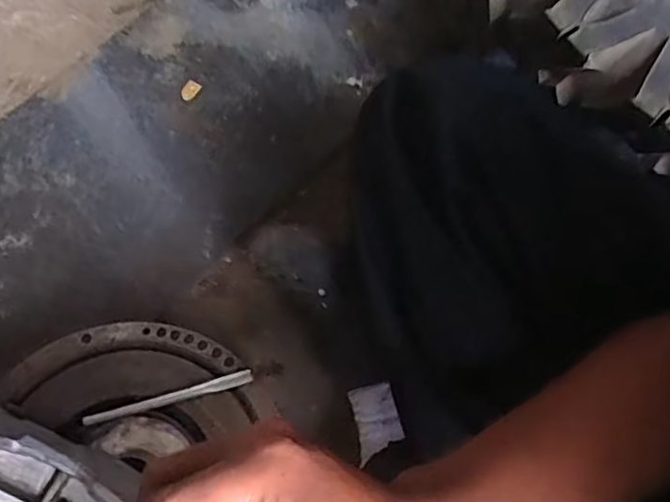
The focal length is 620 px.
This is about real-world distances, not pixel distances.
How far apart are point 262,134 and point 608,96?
348 millimetres

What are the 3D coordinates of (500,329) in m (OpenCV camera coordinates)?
(0.109, 0.051, 0.404)

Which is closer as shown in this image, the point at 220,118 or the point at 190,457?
the point at 190,457

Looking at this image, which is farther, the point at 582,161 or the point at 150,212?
the point at 150,212

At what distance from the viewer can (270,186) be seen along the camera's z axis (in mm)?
657

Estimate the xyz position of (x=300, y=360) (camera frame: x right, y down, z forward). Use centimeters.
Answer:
(-3.2, 10.3, 59.2)

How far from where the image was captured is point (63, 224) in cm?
65.3

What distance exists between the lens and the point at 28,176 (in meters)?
0.673

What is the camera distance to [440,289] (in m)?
0.410

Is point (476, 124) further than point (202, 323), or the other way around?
point (202, 323)

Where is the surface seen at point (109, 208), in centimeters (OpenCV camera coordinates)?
(-23.4, -4.4, 66.1)

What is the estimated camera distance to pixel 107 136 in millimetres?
689

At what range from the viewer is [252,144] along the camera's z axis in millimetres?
669

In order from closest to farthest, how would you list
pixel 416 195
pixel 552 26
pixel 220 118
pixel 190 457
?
pixel 190 457
pixel 416 195
pixel 552 26
pixel 220 118

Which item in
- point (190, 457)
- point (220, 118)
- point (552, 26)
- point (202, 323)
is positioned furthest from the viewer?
point (220, 118)

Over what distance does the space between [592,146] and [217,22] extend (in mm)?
468

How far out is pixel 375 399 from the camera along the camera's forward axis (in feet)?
1.697

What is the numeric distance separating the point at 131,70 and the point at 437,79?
1.405ft

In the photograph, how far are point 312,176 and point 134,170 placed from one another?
0.629 feet

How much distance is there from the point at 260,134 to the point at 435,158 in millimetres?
311

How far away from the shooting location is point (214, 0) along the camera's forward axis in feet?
2.417

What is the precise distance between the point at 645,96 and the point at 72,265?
1.794 feet

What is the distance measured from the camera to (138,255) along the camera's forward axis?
644mm
